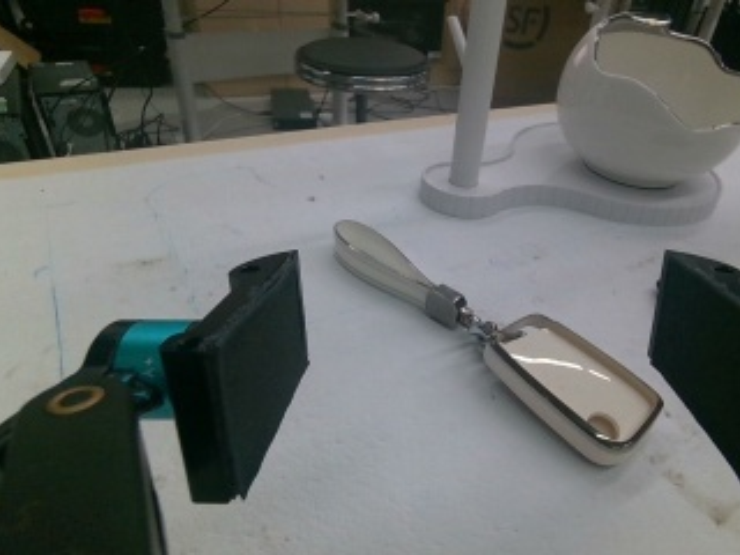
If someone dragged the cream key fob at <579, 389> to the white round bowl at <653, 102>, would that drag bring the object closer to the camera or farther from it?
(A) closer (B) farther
B
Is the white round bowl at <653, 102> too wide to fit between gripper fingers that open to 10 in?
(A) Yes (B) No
B
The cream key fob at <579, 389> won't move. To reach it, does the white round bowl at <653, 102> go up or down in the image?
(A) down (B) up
A
